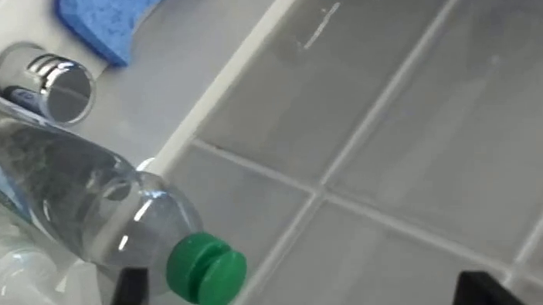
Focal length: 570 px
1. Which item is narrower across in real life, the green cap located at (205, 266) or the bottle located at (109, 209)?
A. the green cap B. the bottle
A. the green cap
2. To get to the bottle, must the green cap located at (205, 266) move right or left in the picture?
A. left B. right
A. left
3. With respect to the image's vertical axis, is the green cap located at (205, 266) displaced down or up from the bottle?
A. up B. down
B. down
